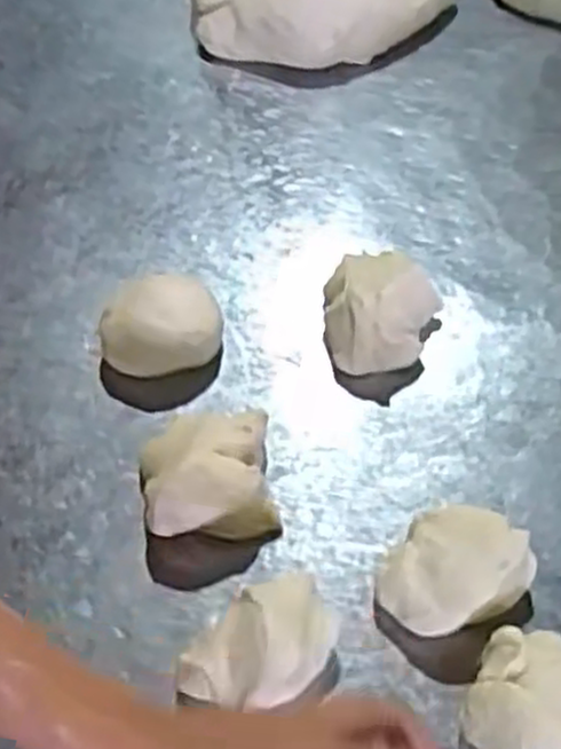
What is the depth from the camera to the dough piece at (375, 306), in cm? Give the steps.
Edges: (382, 252), (382, 372)
Actual span across the view ≈ 9.3 cm
Apparent span = 372 − 252 = 120 px
Focal length ≈ 870 px
Distance = focal length × actual span ÷ apparent span = 870 × 9.3 ÷ 120 = 67.4 cm
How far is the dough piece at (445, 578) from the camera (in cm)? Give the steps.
Edges: (378, 570), (536, 569)
Actual span across the view ≈ 10.6 cm
Apparent span = √((536 − 378)² + (570 − 569)²) = 158 px
Distance = focal length × actual span ÷ apparent span = 870 × 10.6 ÷ 158 = 58.4 cm
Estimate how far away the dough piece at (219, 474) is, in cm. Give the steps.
Edges: (139, 476), (265, 477)
Actual span across the view ≈ 8.6 cm
Apparent span = √((265 − 139)² + (477 − 476)²) = 126 px
Distance = focal length × actual span ÷ apparent span = 870 × 8.6 ÷ 126 = 59.4 cm
